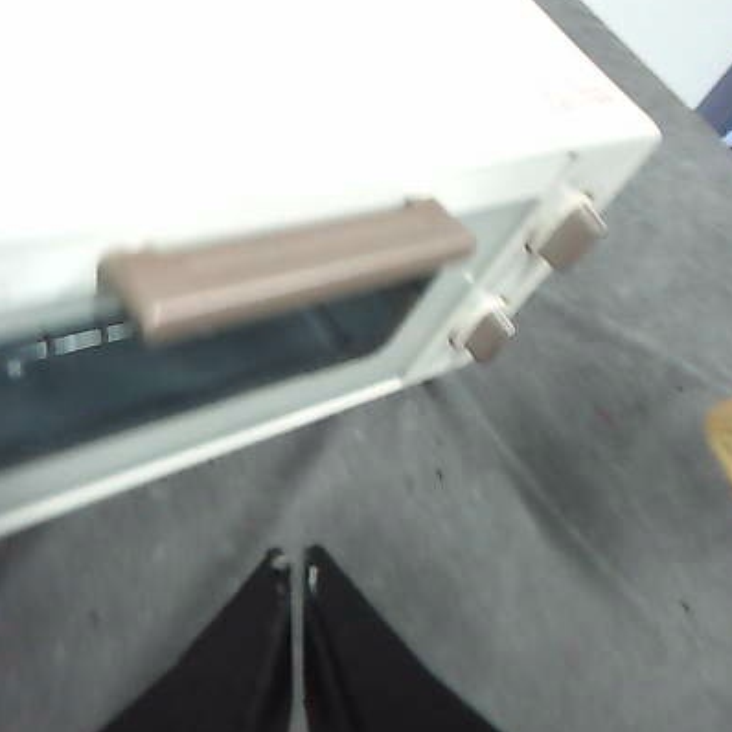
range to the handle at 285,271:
25.5 cm
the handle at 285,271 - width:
2.6 cm
